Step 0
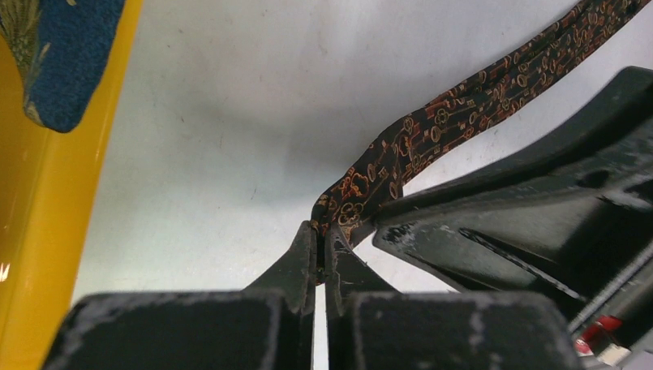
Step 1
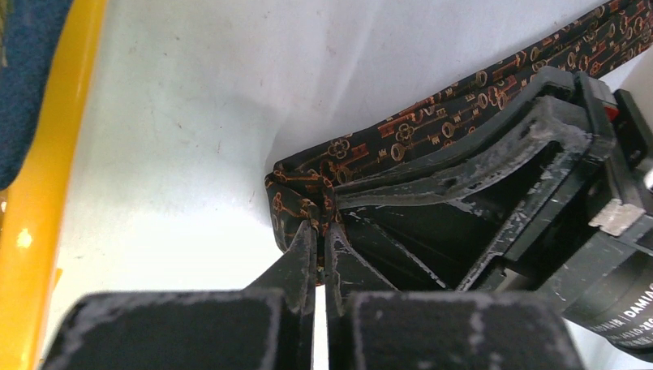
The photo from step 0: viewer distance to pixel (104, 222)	14.2cm.
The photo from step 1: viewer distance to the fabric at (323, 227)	13.3cm.
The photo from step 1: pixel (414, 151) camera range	20.2cm.
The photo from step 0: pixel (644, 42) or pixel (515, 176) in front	Pixel (515, 176).
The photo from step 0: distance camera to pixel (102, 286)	14.6cm.
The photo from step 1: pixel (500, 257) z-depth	11.5cm.
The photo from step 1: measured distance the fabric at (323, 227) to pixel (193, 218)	7.4cm.
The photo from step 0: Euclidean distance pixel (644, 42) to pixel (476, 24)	35.2cm.
